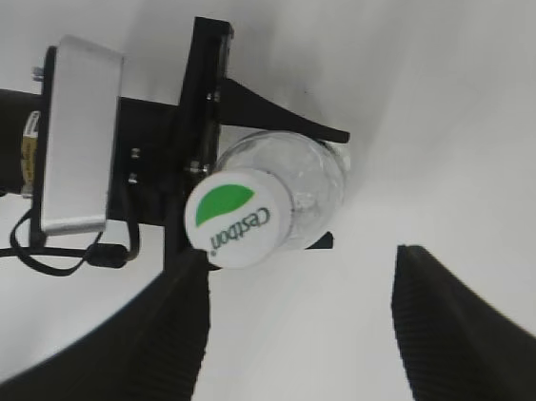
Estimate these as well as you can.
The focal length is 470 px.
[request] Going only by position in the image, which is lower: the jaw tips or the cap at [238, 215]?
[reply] the jaw tips
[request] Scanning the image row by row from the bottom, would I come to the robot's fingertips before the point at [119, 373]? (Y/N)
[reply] N
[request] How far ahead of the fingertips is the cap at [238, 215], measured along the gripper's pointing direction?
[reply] ~1.9 cm
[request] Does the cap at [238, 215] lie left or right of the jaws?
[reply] left
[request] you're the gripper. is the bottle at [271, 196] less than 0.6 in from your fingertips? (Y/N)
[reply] N
